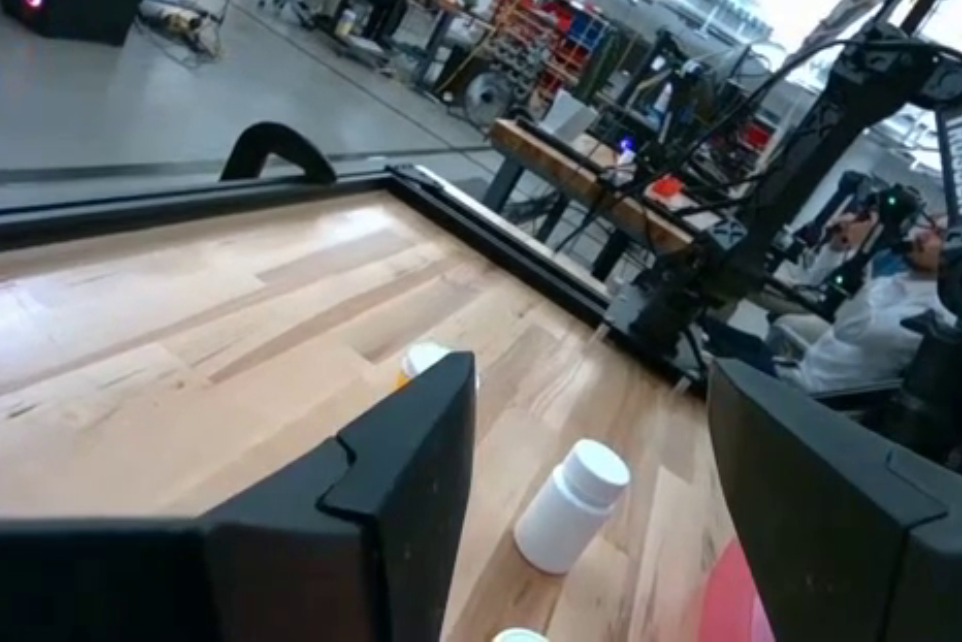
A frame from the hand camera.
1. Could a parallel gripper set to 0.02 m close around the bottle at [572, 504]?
No.
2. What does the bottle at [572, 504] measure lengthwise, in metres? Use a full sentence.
The object referred to as the bottle at [572, 504] is roughly 0.081 m long.
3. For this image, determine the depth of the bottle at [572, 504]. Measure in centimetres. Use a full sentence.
The bottle at [572, 504] has a depth from the camera of 36.5 cm.
